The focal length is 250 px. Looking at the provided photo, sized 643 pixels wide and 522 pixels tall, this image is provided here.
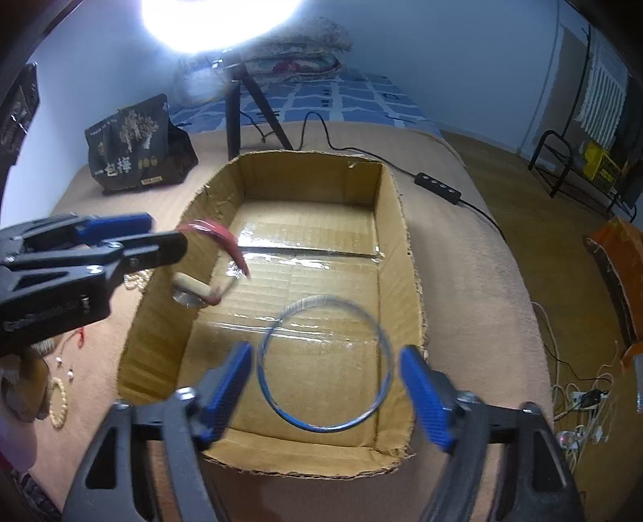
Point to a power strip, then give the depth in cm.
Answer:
(438,187), 30.1 cm

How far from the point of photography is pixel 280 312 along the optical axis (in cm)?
20.0

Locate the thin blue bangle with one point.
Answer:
[322,428]

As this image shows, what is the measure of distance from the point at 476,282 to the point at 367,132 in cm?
36.5

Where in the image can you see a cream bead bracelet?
(58, 402)

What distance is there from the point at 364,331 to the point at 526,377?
0.579 ft

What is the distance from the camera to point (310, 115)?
1.679ft

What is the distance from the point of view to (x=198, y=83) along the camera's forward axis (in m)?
0.74

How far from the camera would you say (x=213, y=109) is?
597 mm

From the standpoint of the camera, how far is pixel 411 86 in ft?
3.70

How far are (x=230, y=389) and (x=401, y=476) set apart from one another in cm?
14.5

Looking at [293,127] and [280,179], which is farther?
[293,127]

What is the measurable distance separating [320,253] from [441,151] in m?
0.37

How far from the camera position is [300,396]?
0.526ft

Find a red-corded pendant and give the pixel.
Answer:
[80, 337]

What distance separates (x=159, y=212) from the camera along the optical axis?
0.29 metres

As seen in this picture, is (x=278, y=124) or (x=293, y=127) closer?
(x=278, y=124)

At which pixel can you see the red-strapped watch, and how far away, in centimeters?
(225, 237), 15.2 centimeters

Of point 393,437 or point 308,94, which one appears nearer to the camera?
point 393,437

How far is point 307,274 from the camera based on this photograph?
0.22 m

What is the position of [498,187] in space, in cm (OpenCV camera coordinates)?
(89.0, -46.7, 96.8)

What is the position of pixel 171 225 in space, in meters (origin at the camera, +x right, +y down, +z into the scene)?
(-0.195, -0.070, 0.270)

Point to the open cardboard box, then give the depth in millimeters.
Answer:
[310,177], 255 millimeters
